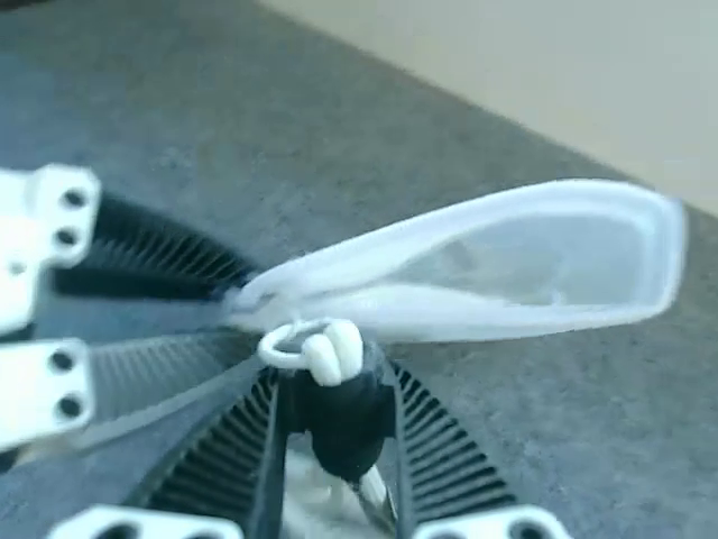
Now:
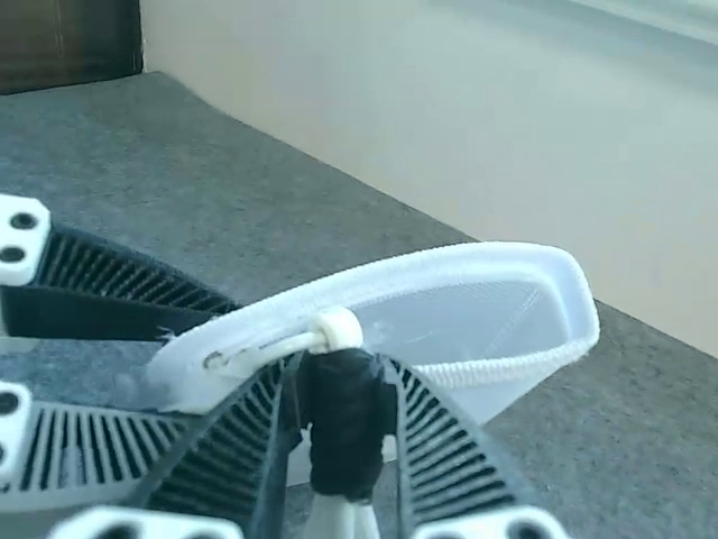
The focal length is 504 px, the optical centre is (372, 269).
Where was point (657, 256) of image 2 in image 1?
out of view
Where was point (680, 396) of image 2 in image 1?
out of view
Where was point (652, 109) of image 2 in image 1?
out of view
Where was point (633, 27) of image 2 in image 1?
out of view
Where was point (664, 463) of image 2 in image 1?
out of view
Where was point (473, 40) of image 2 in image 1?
out of view
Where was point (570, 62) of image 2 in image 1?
out of view
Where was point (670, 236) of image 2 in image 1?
out of view
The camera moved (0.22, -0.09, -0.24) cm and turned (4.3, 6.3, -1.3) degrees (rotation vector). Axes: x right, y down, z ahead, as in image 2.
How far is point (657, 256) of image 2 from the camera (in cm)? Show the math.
In image 1: out of view, so can't triangulate
Estimated depth ≈ 47.7 cm
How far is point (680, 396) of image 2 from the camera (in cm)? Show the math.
In image 1: out of view, so can't triangulate
Estimated depth ≈ 39.1 cm
